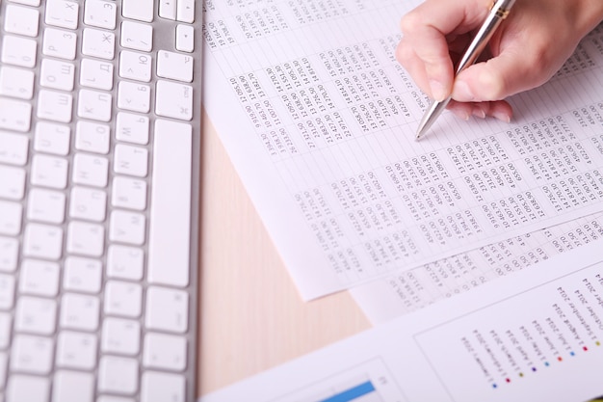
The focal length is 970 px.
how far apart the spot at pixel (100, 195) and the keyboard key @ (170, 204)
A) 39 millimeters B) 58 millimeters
A
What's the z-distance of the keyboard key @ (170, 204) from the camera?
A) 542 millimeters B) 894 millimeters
A
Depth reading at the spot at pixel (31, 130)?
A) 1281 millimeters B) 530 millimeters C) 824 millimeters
B
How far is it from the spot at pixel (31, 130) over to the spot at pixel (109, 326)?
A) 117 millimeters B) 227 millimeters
A
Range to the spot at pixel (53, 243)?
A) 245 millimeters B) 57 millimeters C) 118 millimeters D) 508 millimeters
D
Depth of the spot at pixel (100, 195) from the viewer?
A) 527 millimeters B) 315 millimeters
A
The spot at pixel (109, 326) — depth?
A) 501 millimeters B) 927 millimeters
A
